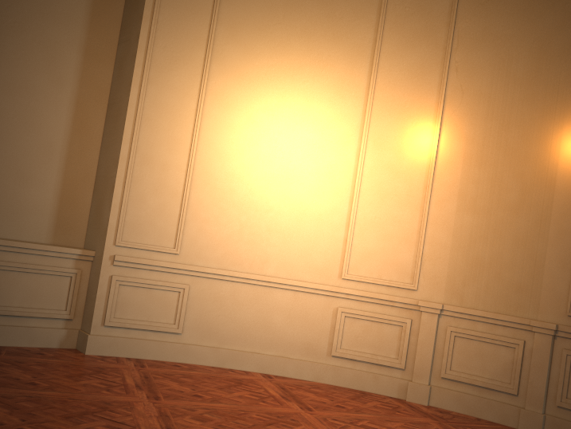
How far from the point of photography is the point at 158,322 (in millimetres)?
6467

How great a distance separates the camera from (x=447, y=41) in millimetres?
6381

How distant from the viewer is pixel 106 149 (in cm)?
667

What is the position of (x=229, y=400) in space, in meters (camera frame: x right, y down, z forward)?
(-0.41, 1.36, 5.20)

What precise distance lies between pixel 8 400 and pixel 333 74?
156 inches

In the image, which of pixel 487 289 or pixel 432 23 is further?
pixel 432 23

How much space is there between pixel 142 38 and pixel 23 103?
1.19 meters

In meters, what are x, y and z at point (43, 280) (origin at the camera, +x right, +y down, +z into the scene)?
(-2.10, 0.57, 6.29)

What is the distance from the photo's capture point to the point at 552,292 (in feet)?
18.3

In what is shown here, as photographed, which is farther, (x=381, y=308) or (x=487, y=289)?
(x=381, y=308)

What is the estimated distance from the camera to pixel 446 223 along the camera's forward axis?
20.4ft

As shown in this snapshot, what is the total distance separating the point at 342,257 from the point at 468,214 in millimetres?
1212

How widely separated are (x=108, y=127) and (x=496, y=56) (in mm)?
3604

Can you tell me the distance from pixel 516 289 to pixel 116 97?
398cm

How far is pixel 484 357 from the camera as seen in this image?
589 cm

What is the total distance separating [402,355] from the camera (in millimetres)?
6228

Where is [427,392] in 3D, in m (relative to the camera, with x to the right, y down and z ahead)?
(1.23, 1.54, 6.05)

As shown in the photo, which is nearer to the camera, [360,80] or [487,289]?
[487,289]

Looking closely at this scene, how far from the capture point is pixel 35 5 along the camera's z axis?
21.1 feet

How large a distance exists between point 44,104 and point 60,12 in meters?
0.85

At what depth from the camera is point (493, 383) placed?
5.80 m
